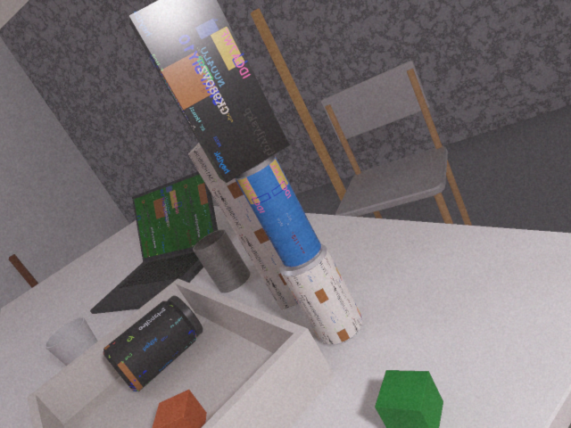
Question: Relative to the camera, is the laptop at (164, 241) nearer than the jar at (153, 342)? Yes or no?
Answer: No

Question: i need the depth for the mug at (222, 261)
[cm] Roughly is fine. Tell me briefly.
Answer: Depth: 80cm.

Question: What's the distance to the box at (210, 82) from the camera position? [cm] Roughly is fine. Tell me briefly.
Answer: About 43cm from the camera.

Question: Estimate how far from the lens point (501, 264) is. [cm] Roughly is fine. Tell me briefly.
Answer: 53cm, roughly.

